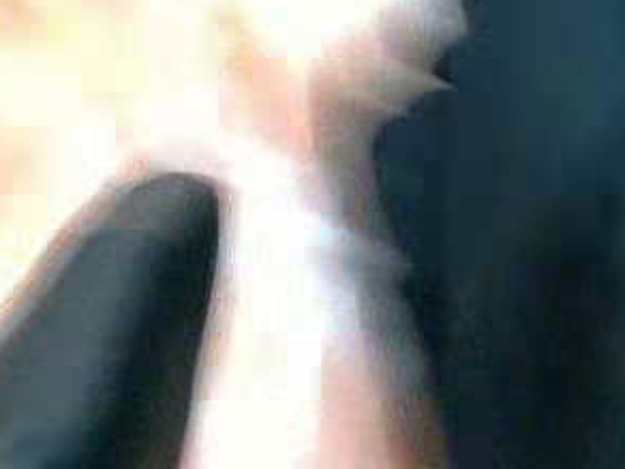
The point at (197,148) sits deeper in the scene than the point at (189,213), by 7 inches.
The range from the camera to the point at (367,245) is 9 inches.
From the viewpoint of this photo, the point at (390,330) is 8 inches away.
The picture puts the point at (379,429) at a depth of 8 inches.
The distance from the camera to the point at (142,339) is 3 inches.
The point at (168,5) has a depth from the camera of 13 inches.
